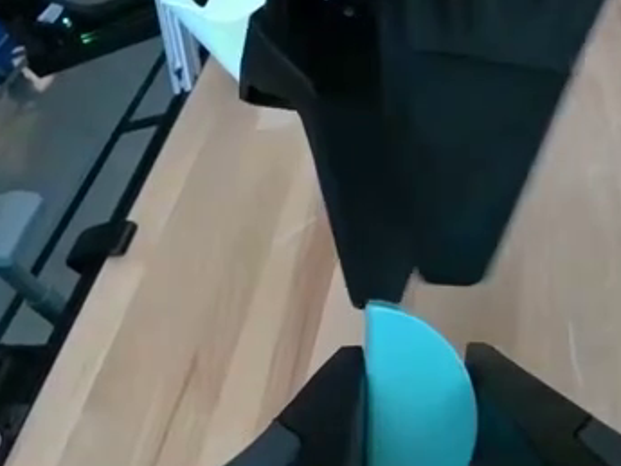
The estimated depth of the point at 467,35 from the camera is nine centimetres.
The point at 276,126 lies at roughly forty centimetres from the camera.
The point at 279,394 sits twenty-six centimetres from the camera.
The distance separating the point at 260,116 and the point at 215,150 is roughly four centimetres.
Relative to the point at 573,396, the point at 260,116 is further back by twenty-two centimetres.
